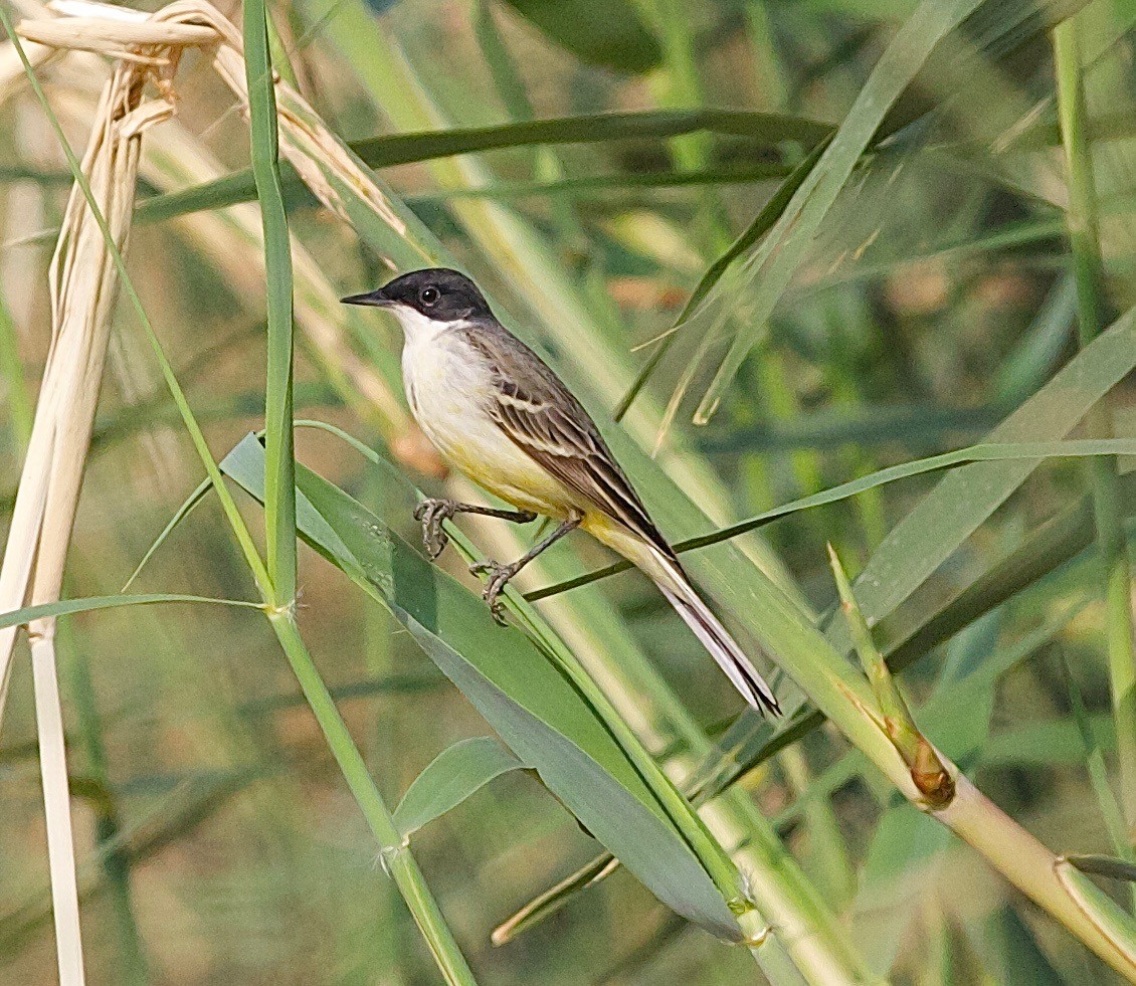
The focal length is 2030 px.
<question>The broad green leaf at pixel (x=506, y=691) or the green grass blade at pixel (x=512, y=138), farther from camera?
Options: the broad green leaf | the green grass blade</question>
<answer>the green grass blade</answer>
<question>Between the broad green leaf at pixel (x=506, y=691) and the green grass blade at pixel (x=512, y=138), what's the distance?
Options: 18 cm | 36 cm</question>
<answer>18 cm</answer>
